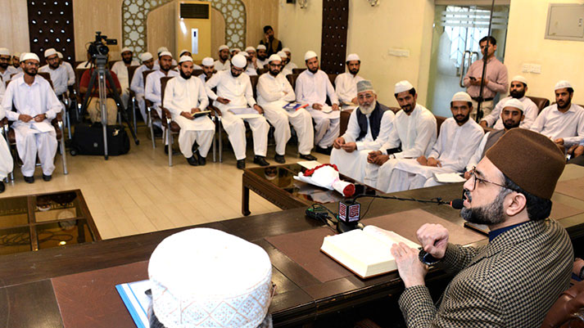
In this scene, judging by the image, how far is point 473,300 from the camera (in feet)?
4.96

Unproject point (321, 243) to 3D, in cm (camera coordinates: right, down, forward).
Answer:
(12, 32, 217)

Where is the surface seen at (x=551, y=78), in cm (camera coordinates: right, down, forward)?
(282, -93, 586)

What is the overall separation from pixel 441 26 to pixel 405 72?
78cm

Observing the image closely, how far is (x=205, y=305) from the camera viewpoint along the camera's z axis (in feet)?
3.31

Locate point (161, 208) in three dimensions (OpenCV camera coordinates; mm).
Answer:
(-1138, 386, 4691)

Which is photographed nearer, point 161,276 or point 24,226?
point 161,276

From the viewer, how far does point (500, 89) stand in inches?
245

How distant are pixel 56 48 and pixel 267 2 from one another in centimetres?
386

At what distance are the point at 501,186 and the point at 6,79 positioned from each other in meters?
7.44

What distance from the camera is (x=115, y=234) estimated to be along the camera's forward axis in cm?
406

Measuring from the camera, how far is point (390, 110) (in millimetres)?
5202

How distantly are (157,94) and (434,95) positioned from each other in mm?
3812

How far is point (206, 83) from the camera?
7075 millimetres

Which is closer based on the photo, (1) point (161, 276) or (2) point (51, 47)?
(1) point (161, 276)

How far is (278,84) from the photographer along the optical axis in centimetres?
732

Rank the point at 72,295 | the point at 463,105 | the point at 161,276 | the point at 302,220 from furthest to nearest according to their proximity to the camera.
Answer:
1. the point at 463,105
2. the point at 302,220
3. the point at 72,295
4. the point at 161,276

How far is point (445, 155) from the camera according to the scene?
15.4ft

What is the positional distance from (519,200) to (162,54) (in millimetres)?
6164

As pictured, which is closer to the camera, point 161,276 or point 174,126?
point 161,276

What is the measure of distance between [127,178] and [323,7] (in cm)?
501

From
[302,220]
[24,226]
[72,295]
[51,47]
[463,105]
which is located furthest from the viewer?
[51,47]

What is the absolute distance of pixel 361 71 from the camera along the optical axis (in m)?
8.39
